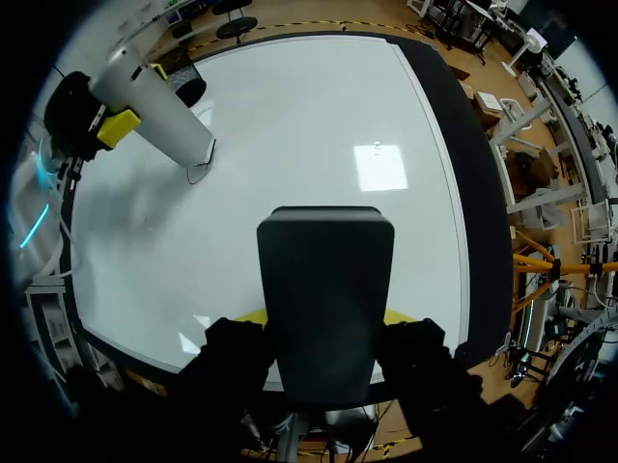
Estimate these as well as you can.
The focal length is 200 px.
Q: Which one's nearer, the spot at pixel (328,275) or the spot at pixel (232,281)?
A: It looks like the spot at pixel (328,275) is nearer.
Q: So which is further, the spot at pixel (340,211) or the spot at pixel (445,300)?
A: Looks like the spot at pixel (445,300).
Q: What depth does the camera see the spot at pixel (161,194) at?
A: I'd say 22.7cm.
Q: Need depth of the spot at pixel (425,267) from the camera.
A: It's roughly 21.9cm from the lens.
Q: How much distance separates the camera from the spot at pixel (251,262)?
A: Depth: 21.9cm.
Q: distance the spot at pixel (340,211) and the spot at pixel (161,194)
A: Estimated: 28.4cm.
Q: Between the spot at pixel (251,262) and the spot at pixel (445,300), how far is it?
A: Roughly 24.4cm.
